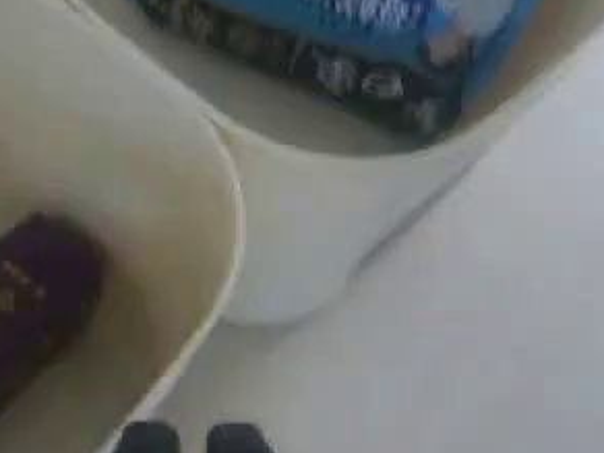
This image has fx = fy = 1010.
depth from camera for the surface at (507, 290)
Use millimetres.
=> 425
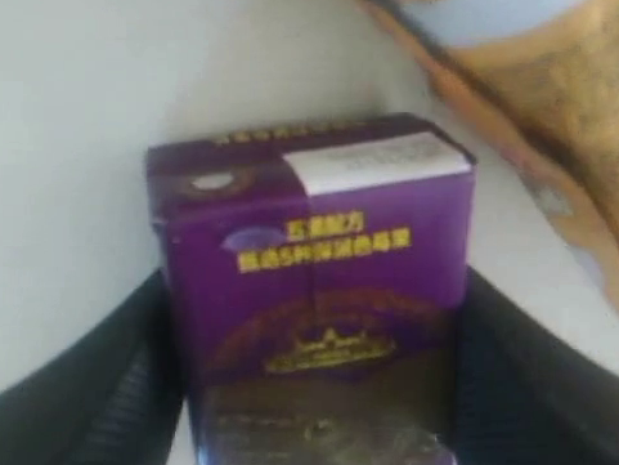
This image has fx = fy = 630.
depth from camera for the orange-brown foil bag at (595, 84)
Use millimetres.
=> 81
